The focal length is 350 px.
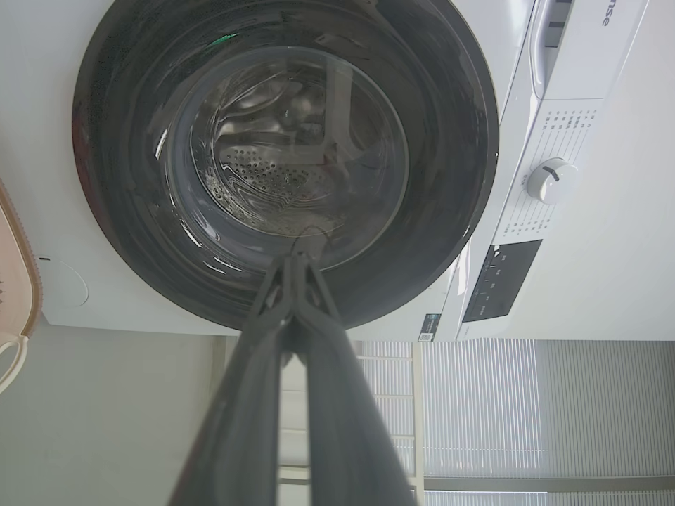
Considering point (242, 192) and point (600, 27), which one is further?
point (242, 192)

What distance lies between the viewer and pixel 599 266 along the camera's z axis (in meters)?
0.594

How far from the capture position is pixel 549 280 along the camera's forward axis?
60.0cm

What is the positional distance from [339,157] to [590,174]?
0.335 meters

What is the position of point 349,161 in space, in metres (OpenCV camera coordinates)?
(0.014, -0.122, 0.459)

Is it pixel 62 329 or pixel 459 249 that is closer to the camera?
pixel 459 249

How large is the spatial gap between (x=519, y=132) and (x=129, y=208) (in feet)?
1.595

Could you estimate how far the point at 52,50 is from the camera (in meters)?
0.337

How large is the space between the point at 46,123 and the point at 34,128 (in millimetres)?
19

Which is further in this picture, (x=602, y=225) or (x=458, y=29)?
(x=602, y=225)

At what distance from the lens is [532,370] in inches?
90.04

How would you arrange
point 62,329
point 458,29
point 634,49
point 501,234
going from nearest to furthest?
point 458,29
point 634,49
point 501,234
point 62,329

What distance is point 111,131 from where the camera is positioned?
1.188ft

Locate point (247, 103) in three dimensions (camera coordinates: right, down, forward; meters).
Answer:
(-0.115, -0.191, 0.426)

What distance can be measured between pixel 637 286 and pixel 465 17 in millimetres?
558

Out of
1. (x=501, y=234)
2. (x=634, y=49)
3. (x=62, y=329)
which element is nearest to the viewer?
(x=634, y=49)

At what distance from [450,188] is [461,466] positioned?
2.450 meters

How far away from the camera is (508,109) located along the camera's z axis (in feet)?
1.343

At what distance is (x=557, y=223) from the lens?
530 mm

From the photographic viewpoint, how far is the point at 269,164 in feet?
1.551

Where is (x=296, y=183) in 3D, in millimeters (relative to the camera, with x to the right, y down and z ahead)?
(-59, -99, 488)

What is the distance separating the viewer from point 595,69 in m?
0.400

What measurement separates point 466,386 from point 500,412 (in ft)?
0.854
